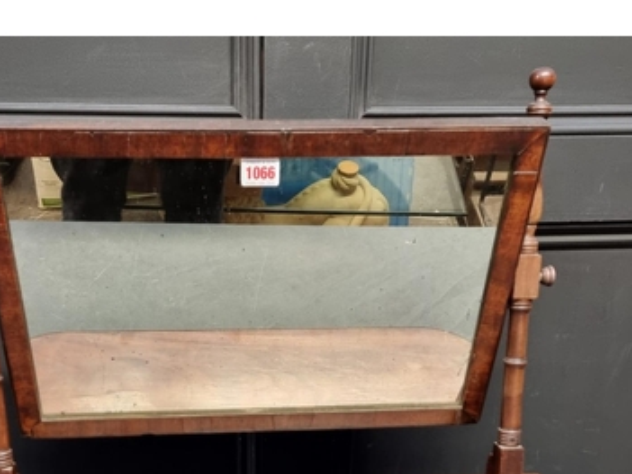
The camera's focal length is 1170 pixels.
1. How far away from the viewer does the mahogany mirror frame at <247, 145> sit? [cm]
84.9 centimetres
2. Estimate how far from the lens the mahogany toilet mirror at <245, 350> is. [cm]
96.8 centimetres
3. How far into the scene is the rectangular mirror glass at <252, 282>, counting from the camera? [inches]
36.9 inches
